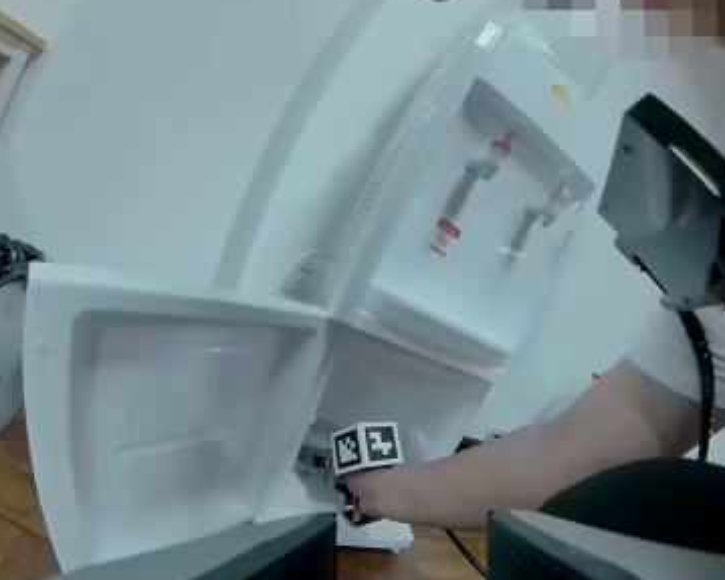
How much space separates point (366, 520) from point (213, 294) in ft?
1.294

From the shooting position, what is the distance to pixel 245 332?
11.85 inches

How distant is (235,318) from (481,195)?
332 millimetres

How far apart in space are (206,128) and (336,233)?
0.376m

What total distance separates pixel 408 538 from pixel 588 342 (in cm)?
95.8

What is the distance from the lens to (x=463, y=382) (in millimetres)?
440

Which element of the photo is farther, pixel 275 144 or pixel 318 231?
pixel 318 231

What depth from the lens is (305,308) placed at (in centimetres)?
36.1

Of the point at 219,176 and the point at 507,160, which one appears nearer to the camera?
the point at 507,160

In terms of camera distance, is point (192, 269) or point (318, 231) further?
point (318, 231)

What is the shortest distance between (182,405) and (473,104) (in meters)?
0.470

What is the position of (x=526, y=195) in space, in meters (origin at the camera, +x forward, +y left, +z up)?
(0.395, -0.220, 0.142)

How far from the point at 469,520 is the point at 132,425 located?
0.370m

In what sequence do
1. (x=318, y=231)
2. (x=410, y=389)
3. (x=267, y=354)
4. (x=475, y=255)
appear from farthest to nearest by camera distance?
(x=318, y=231)
(x=410, y=389)
(x=475, y=255)
(x=267, y=354)

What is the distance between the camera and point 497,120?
36.1 centimetres

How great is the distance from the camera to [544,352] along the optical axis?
92.3cm

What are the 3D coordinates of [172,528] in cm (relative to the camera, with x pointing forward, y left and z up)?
(29.0, 26.1, -28.2)

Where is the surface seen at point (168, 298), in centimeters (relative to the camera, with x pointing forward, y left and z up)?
(21.7, 14.3, 0.0)

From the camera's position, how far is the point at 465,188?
0.391 m

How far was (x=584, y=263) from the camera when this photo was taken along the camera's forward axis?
0.915 m

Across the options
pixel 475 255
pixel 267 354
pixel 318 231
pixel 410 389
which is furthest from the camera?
pixel 318 231

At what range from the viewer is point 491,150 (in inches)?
13.64

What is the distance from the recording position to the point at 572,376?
3.095ft
